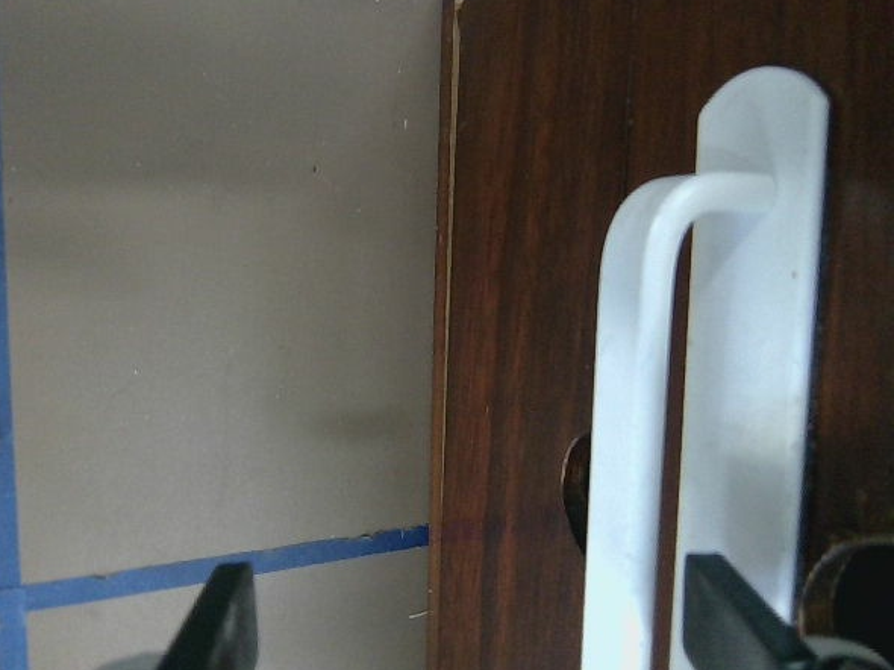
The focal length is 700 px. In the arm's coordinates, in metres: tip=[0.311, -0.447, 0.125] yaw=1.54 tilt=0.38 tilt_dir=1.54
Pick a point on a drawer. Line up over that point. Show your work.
Drawer: at (531, 253)
Where the gripper would land: (321, 436)
Gap right in the image ~ 0.053 m
Gap up in the image ~ 0.072 m
Image right, in the arm's axes = (cos(yaw), sin(yaw)) = (cos(1.54), sin(1.54)) = (0.031, 1.000)
Image up, in the arm's axes = (-sin(yaw), cos(yaw)) = (-1.000, 0.031)
Move = gap right * image right + gap up * image up = 0.053 * (0.031, 1.000) + 0.072 * (-1.000, 0.031) = (-0.070, 0.055) m
New position = tip + move = (0.311, -0.447) + (-0.070, 0.055) = (0.241, -0.392) m
Length of the move = sqrt((-0.070)**2 + 0.055**2) = 0.089 m
Lined up already (within 0.02 m)? 0.089 >= 0.02, so no
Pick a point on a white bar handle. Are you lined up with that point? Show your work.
White bar handle: at (758, 253)
Where the gripper would land: (321, 436)
Gap right in the image ~ 0.048 m
Gap up in the image ~ 0.072 m
Image right, in the arm's axes = (cos(yaw), sin(yaw)) = (cos(1.54), sin(1.54)) = (0.031, 1.000)
Image up, in the arm's axes = (-sin(yaw), cos(yaw)) = (-1.000, 0.031)
Move = gap right * image right + gap up * image up = 0.048 * (0.031, 1.000) + 0.072 * (-1.000, 0.031) = (-0.071, 0.050) m
New position = tip + move = (0.311, -0.447) + (-0.071, 0.050) = (0.240, -0.397) m
Length of the move = sqrt((-0.071)**2 + 0.050**2) = 0.087 m
Lined up (within 0.02 m)? 0.087 >= 0.02, so no
